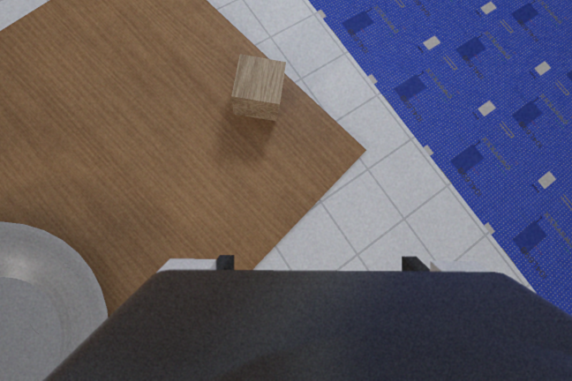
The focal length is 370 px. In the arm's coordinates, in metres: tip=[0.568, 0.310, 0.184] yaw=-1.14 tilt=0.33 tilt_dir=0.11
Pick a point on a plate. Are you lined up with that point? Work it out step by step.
Plate: at (30, 302)
Going straight down, the gripper lands at: (286, 263)
Offset right in the picture ≈ -0.164 m
Offset up in the picture ≈ -0.025 m
Picture right, in the arm's axes = (cos(yaw), sin(yaw)) = (cos(-1.14), sin(-1.14)) = (0.418, -0.909)
Picture up, in the arm's axes = (-sin(yaw), cos(yaw)) = (0.909, 0.418)
Move = offset right * picture right + offset up * picture up = -0.164 * (0.418, -0.909) + (-0.025) * (0.909, 0.418) = (-0.091, 0.139) m
Goal = tip + move = (0.568, 0.310) + (-0.091, 0.139) = (0.477, 0.449) m
Length of the move = sqrt((-0.091)^2 + 0.139^2) = 0.166 m
Lined up (within 0.02 m)? 0.166 >= 0.02, so no
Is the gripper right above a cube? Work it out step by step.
Cube: at (258, 87)
Going straight down, the gripper lands at: (286, 263)
Offset right in the picture ≈ -0.025 m
Offset up in the picture ≈ 0.120 m
Picture right, in the arm's axes = (cos(yaw), sin(yaw)) = (cos(-1.14), sin(-1.14)) = (0.418, -0.909)
Picture up, in the arm's axes = (-sin(yaw), cos(yaw)) = (0.909, 0.418)
Move = offset right * picture right + offset up * picture up = -0.025 * (0.418, -0.909) + 0.120 * (0.909, 0.418) = (0.099, 0.073) m
Goal = tip + move = (0.568, 0.310) + (0.099, 0.073) = (0.667, 0.383) m
Length of the move = sqrt(0.099^2 + 0.073^2) = 0.123 m
Lined up (within 0.02 m)? 0.123 >= 0.02, so no
